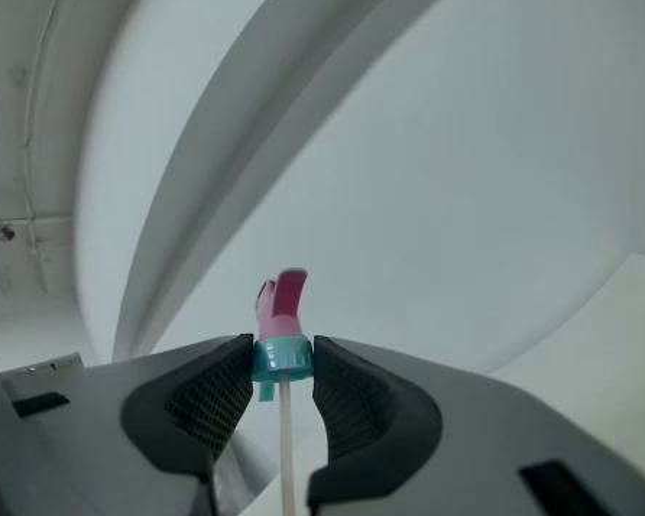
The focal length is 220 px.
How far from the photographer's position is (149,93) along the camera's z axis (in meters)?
0.371

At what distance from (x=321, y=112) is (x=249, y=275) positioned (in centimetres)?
40.8

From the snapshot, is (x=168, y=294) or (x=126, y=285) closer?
(x=126, y=285)

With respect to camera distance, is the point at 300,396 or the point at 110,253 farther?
the point at 110,253

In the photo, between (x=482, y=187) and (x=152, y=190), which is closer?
(x=482, y=187)

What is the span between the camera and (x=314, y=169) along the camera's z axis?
40.2cm

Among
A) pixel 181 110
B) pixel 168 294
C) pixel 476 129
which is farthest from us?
pixel 168 294

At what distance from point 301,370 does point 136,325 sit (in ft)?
4.318

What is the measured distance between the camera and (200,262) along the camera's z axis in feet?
1.989

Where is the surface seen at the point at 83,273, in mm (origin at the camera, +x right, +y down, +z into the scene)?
(-2036, 220, 1233)

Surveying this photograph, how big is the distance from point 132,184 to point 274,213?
0.445m

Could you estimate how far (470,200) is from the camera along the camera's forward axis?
308 millimetres

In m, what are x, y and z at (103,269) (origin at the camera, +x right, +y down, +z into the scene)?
(-1.041, 0.093, 0.747)

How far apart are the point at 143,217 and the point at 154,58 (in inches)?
18.95

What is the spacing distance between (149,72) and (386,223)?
0.749 m

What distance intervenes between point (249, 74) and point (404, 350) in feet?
1.998

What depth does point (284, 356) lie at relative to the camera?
100mm

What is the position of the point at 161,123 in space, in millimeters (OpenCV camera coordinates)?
(-360, -302, 353)

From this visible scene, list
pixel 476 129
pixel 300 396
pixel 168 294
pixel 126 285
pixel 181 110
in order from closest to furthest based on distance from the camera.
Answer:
pixel 476 129, pixel 181 110, pixel 300 396, pixel 126 285, pixel 168 294

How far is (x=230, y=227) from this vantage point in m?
0.525

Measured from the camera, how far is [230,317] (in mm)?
588

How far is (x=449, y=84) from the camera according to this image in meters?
0.276

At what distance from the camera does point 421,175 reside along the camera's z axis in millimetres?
331
